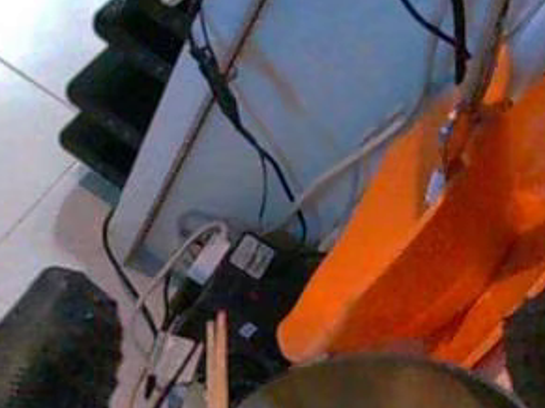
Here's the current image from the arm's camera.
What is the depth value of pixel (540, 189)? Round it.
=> ~36 centimeters
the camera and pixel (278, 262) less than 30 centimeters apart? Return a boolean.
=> False
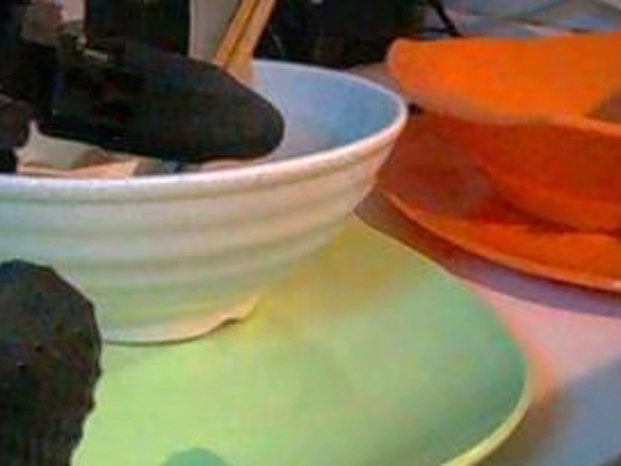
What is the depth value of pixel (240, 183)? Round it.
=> ~22 centimeters
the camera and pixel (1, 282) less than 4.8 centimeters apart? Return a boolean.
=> False
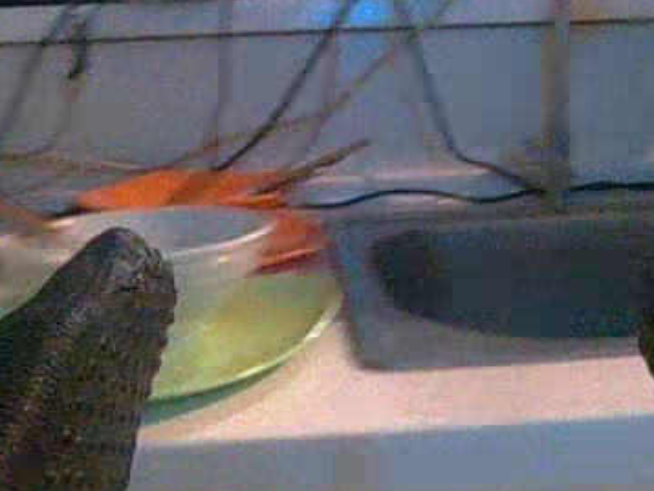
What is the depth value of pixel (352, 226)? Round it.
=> ~75 centimeters
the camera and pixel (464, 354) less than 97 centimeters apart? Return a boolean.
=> True
